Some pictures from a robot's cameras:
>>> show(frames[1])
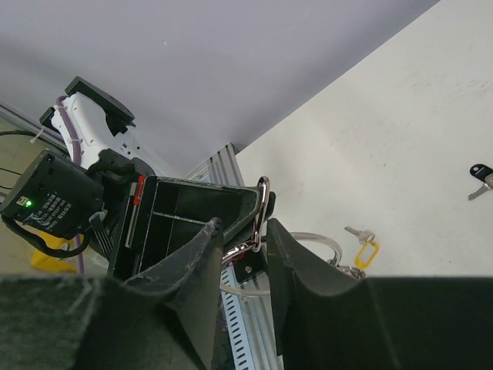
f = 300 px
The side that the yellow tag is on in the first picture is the right.
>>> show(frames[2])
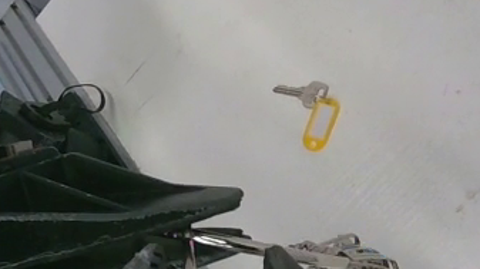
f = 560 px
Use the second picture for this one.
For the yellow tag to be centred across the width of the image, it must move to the left.
